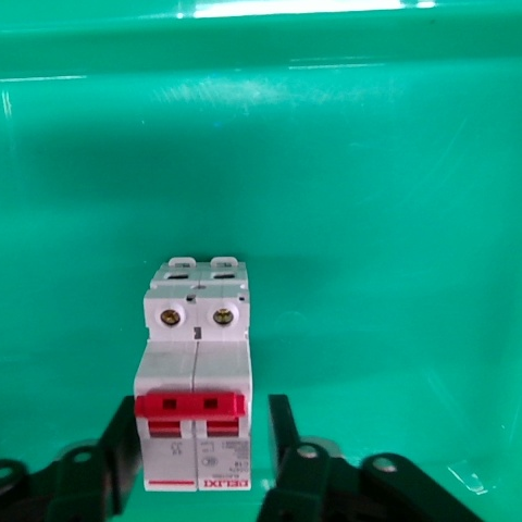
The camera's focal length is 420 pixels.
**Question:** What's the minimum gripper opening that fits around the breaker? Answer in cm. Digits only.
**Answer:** 4

